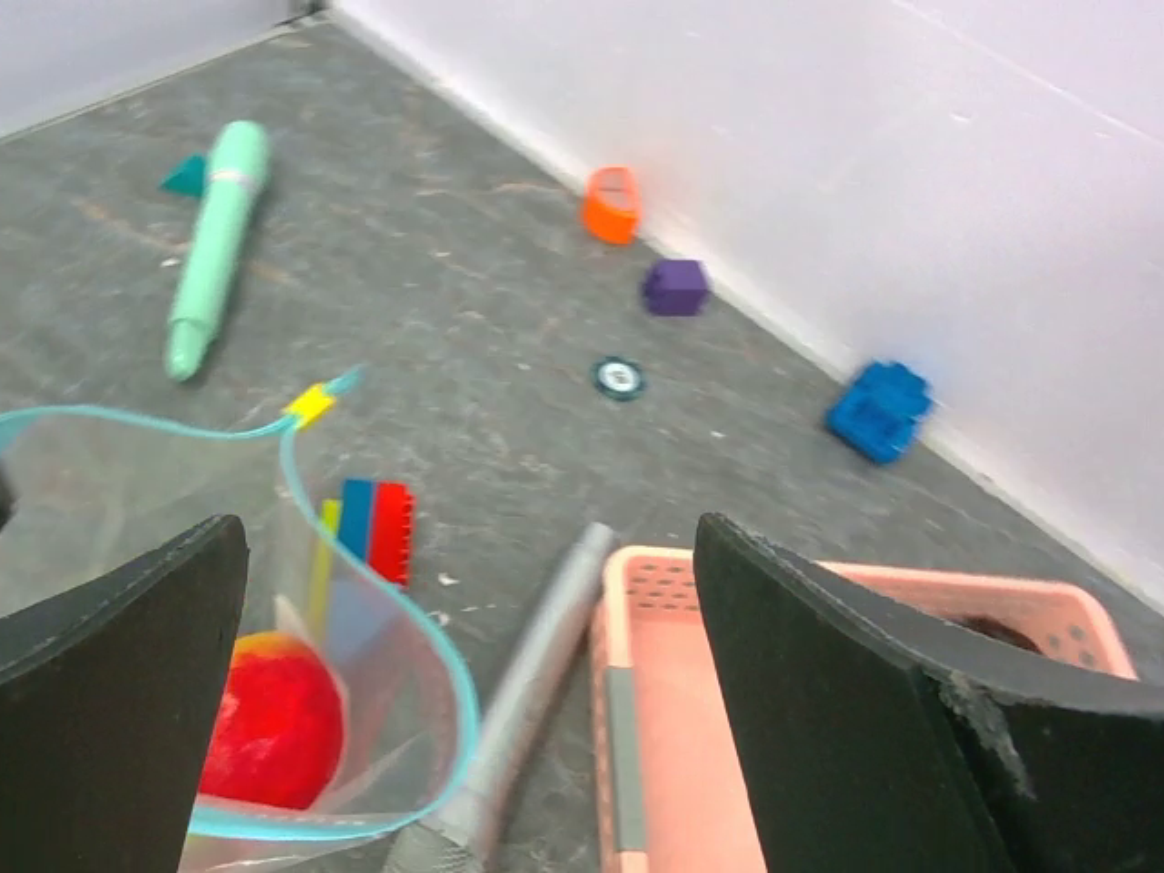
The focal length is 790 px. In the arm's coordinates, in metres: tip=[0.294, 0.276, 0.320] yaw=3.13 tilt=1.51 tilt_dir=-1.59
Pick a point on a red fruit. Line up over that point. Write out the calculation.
Red fruit: at (275, 746)
Where the gripper would land: (398, 746)
Error right in the picture ≈ -0.044 m
Error up in the picture ≈ 0.001 m
Picture right, in the arm's axes = (cos(yaw), sin(yaw)) = (cos(3.13), sin(3.13)) = (-1.000, 0.012)
Picture up, in the arm's axes = (-sin(yaw), cos(yaw)) = (-0.012, -1.000)
Move = error right × picture right + error up × picture up = -0.044 × (-1.000, 0.012) + 0.001 × (-0.012, -1.000) = (0.044, -0.002) m
New position = tip + move = (0.294, 0.276) + (0.044, -0.002) = (0.338, 0.274) m
Distance to move = √(0.044² + (-0.002)²) = 0.044 m
Lined up to begin with (within 0.02 m)? 0.044 ≥ 0.02, so no
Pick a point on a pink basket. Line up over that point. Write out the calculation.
Pink basket: at (677, 826)
Where the gripper would land: (398, 746)
Error right in the picture ≈ 0.160 m
Error up in the picture ≈ 0.001 m
Picture right, in the arm's axes = (cos(yaw), sin(yaw)) = (cos(3.13), sin(3.13)) = (-1.000, 0.012)
Picture up, in the arm's axes = (-sin(yaw), cos(yaw)) = (-0.012, -1.000)
Move = error right × picture right + error up × picture up = 0.160 × (-1.000, 0.012) + 0.001 × (-0.012, -1.000) = (-0.160, 0.001) m
New position = tip + move = (0.294, 0.276) + (-0.160, 0.001) = (0.134, 0.277) m
Distance to move = √((-0.160)² + 0.001²) = 0.160 m
Lined up to begin with (within 0.02 m)? 0.160 ≥ 0.02, so no
